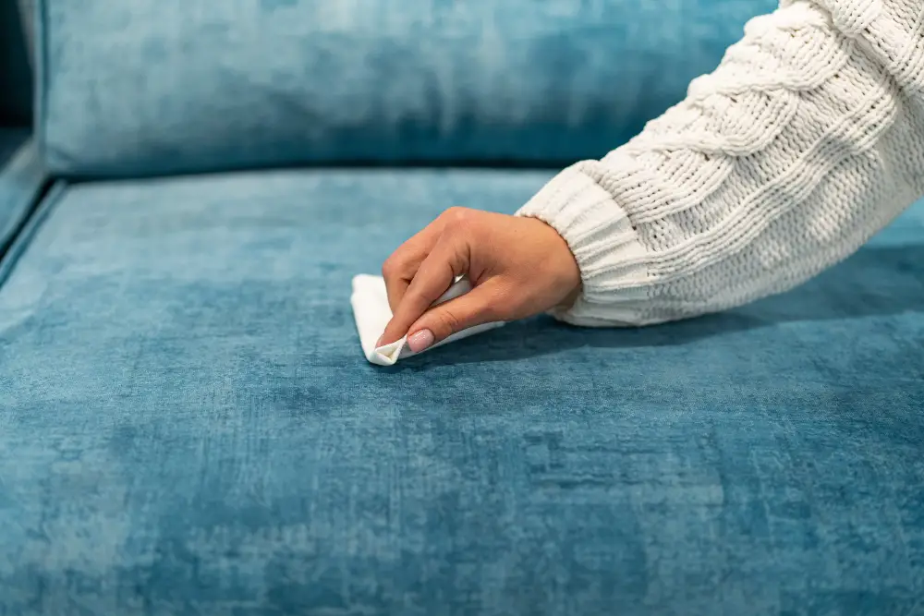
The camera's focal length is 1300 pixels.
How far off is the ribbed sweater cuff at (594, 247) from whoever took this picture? It's about 75.6cm away.
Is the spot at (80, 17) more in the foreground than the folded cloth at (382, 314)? no
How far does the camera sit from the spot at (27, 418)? The depth is 69.7cm.
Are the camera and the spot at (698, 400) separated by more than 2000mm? no
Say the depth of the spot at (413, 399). It's 71.3cm away.
